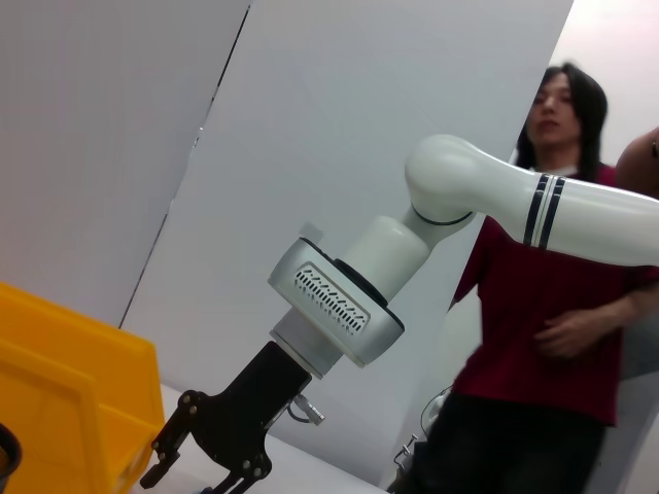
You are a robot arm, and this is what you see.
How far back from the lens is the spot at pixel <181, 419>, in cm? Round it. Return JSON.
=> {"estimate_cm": 50}
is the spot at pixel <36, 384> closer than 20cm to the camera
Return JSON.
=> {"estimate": false}
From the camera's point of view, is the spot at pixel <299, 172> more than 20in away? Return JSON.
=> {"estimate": true}
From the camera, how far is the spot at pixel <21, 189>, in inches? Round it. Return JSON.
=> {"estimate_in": 34}
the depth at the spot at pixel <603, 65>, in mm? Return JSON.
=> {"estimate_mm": 2619}
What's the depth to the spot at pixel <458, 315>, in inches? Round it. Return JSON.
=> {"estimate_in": 100}
